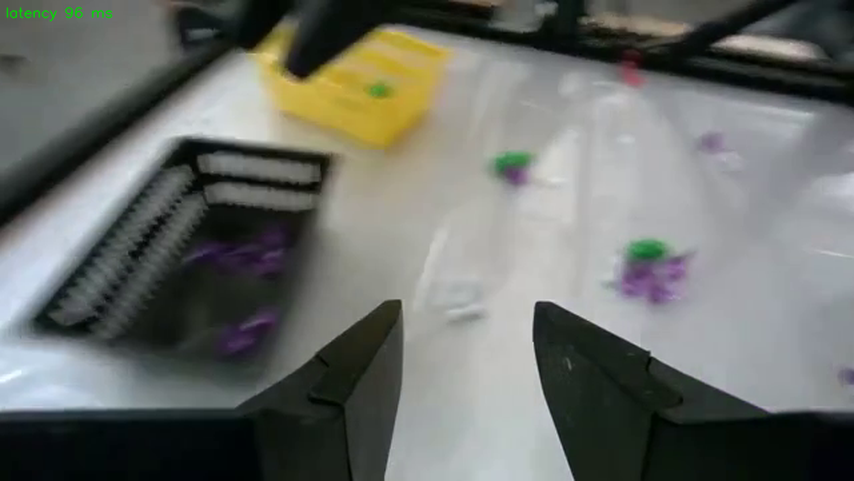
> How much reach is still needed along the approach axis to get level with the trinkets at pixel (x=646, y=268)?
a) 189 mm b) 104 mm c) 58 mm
a
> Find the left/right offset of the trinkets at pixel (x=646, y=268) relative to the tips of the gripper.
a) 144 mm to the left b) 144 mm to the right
b
